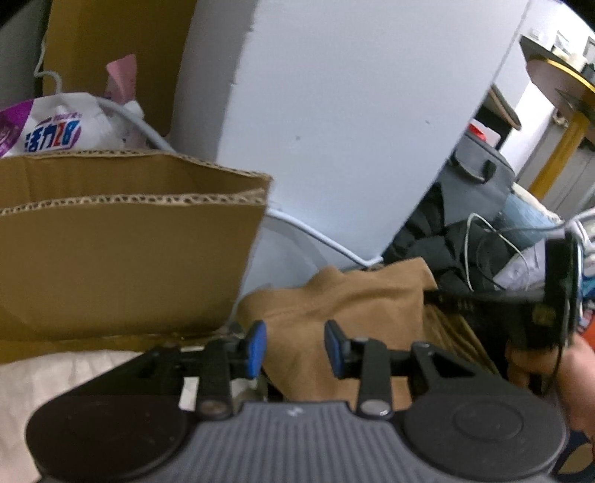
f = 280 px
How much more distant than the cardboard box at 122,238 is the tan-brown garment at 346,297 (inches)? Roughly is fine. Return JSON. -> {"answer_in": 3}
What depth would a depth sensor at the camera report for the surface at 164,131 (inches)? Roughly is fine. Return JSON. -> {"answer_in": 16}
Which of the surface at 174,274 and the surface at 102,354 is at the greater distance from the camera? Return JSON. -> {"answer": "surface at 102,354"}
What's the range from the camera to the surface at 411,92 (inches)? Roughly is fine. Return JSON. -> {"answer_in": 6}
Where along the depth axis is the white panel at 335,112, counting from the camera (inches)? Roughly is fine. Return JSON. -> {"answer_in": 6}
